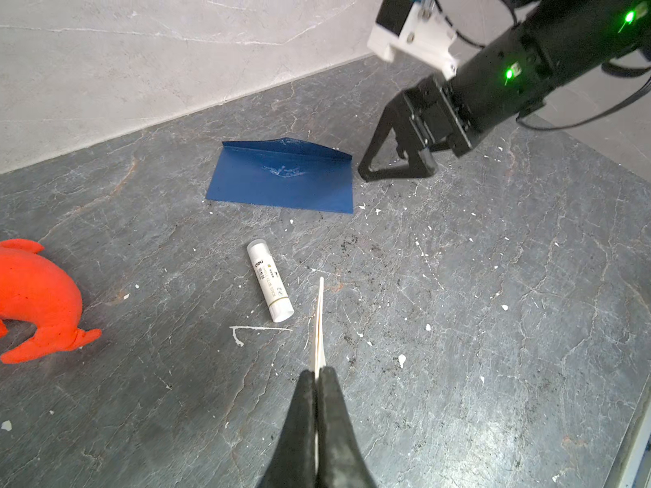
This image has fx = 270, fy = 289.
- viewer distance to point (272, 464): 2.6 in
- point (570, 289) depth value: 15.3 in
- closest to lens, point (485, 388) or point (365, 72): Point (485, 388)
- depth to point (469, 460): 10.9 in
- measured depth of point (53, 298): 10.4 in
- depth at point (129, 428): 10.0 in
